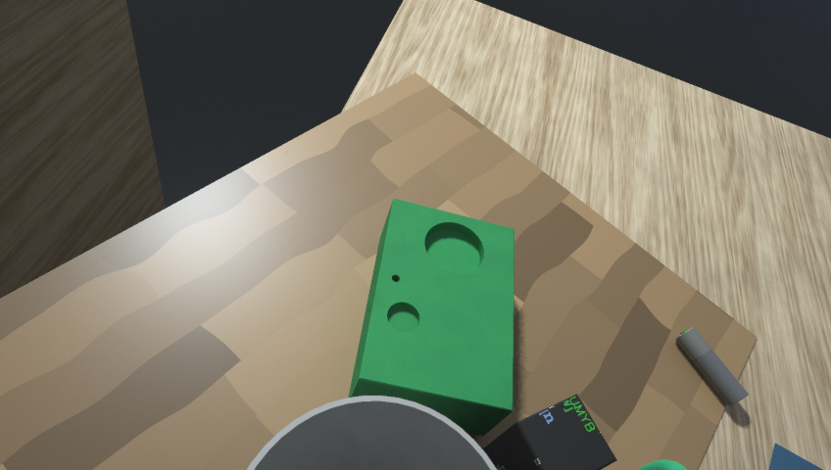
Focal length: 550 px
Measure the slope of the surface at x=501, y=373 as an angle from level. Approx. 0 deg
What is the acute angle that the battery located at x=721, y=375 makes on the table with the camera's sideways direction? Approx. 60 deg
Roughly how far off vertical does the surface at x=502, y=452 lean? Approx. 0 deg
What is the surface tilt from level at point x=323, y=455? Approx. 80 deg
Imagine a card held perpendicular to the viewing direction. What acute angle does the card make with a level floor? Approx. 38 deg
